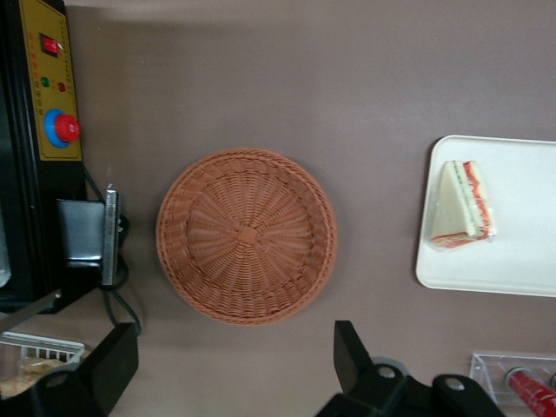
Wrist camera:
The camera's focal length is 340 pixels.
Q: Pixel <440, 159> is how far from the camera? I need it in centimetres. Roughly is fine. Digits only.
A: 57
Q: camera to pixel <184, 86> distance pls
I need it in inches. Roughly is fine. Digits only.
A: 22
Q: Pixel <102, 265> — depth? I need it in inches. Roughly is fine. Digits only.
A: 21
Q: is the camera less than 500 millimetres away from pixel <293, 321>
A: Nope
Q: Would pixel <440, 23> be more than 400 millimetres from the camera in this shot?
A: Yep
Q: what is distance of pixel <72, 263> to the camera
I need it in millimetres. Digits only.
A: 531
